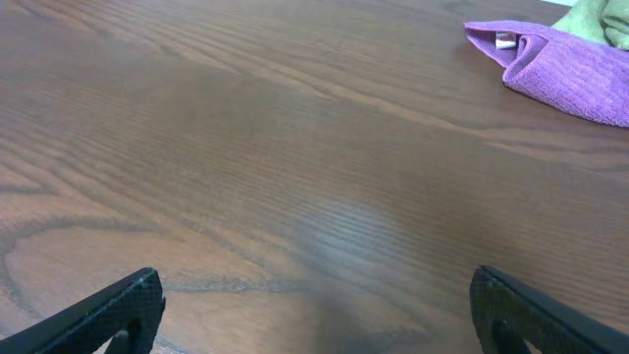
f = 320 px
(1) Say the move that gets the fingers lined up with the cloth near [566, 70].
(1) right: 24.6 cm and down: 3.7 cm
(2) right: 24.6 cm and up: 3.7 cm
(3) left: 24.6 cm and down: 3.7 cm
(4) left: 24.6 cm and up: 3.7 cm
Solution: (2) right: 24.6 cm and up: 3.7 cm
(2) From the jaws, how far left or right is the small white tag near [505, 37]?
(1) right: 21.7 cm
(2) left: 21.7 cm
Solution: (1) right: 21.7 cm
(3) Along the gripper's forward direction, how far do the fingertips have left to the cloth near [566, 70]?
(1) 52.7 cm
(2) 25.2 cm
(3) 12.0 cm
Solution: (2) 25.2 cm
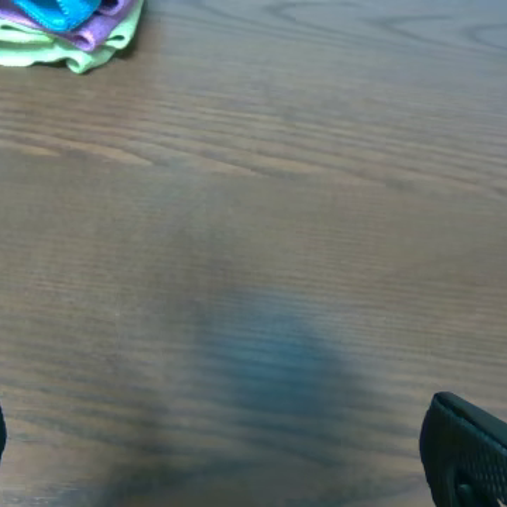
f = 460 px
(4) Say the move that gets the fingers lined up with the cloth near [10, 44].
(1) left: 14.6 cm and up: 6.4 cm
(2) left: 14.6 cm and down: 6.4 cm
(3) right: 14.6 cm and down: 6.4 cm
(4) right: 14.6 cm and up: 6.4 cm
Solution: (1) left: 14.6 cm and up: 6.4 cm
(5) Along the gripper's forward direction, how far do the fingertips have left to the cloth near [10, 44]?
(1) 30.0 cm
(2) 45.5 cm
Solution: (1) 30.0 cm
